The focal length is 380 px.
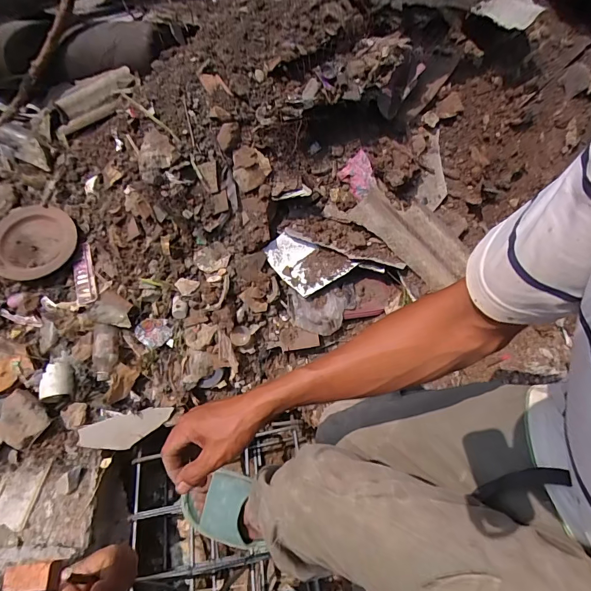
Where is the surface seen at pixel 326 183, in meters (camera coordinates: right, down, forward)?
(0.068, -0.243, 0.828)

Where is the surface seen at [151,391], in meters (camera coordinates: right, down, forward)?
(-0.322, 0.216, 0.856)

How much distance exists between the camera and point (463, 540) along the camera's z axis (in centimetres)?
33.9

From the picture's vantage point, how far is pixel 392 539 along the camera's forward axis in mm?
336

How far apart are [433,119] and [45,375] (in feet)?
3.336

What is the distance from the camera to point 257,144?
0.779 meters

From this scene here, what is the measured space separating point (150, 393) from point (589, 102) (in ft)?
3.950

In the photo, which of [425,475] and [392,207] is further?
[392,207]

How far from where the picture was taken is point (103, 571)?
34.9cm

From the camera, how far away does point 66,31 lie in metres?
0.936

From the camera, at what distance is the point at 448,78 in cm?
88.7

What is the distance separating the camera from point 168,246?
0.847 meters

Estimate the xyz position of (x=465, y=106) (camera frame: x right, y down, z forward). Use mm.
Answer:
(387, -429, 867)

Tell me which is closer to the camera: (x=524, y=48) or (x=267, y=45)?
(x=267, y=45)

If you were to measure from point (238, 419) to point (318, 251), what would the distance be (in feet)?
1.595

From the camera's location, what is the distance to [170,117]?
80.0cm

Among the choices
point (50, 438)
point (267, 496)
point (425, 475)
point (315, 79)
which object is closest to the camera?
point (267, 496)

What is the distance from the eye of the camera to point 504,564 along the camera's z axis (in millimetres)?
324

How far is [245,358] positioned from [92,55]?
0.819 meters

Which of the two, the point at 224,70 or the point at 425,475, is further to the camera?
the point at 224,70

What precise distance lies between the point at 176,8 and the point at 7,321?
879mm

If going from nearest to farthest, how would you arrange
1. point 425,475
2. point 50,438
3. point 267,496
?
point 267,496 → point 425,475 → point 50,438

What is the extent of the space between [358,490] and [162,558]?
82.0 centimetres
